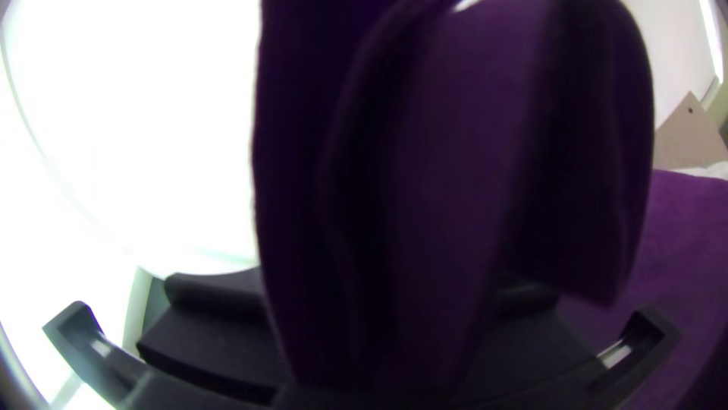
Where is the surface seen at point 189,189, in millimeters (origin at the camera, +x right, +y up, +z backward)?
(-449, -39, -561)

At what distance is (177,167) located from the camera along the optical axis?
0.508 m

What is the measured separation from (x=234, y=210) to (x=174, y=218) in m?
0.279

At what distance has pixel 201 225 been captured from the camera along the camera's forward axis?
674 mm

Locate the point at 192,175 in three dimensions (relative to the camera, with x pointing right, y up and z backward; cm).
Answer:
(-41.3, -0.4, -52.7)

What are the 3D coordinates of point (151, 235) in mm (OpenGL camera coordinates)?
(-860, -248, -766)

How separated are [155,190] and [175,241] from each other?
0.310m

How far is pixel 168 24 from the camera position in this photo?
1.000 ft

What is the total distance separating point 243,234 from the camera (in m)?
0.690

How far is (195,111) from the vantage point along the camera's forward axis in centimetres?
41.1

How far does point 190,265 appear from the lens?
0.906 m

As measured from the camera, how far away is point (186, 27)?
1.030 feet

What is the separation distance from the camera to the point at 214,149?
473 millimetres

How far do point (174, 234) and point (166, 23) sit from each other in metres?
0.727

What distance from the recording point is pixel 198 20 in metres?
0.311
